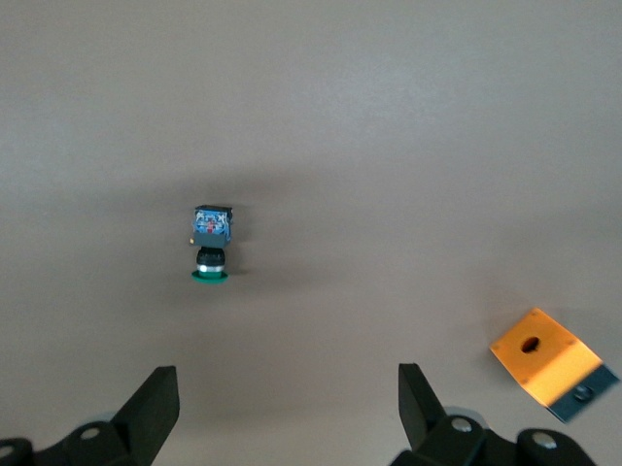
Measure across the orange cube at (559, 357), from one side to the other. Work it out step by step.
Actual span ≈ 7.2 cm
Edges: (526, 391), (579, 338)
Apparent span = sqrt((579 - 526)^2 + (391 - 338)^2) = 75 px
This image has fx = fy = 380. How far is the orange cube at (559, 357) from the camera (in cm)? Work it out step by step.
Depth = focal length * actual span / apparent span = 380 * 7.2 / 75 = 36.5 cm
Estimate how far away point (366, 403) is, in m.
0.457
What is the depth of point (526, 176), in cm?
38.7
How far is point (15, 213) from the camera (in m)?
0.401
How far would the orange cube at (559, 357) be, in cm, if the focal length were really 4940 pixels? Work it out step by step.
Depth = focal length * actual span / apparent span = 4940 * 7.2 / 75 = 474.2 cm
